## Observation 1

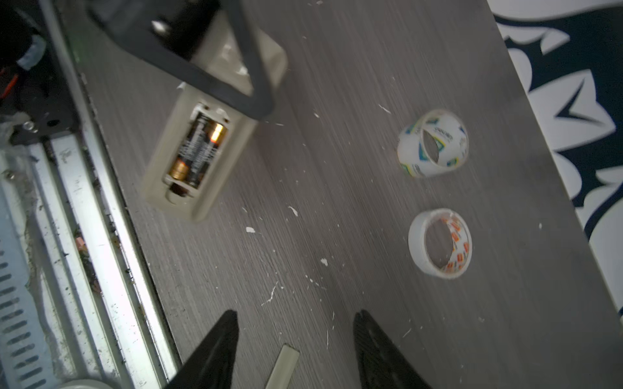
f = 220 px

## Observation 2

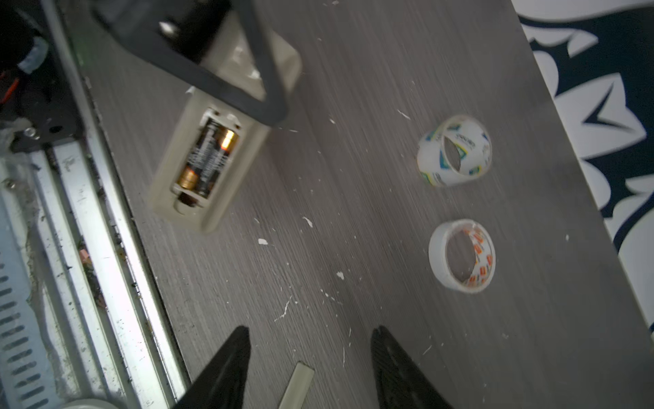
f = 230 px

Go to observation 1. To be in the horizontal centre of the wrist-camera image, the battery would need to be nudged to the right.
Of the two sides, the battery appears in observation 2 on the left.
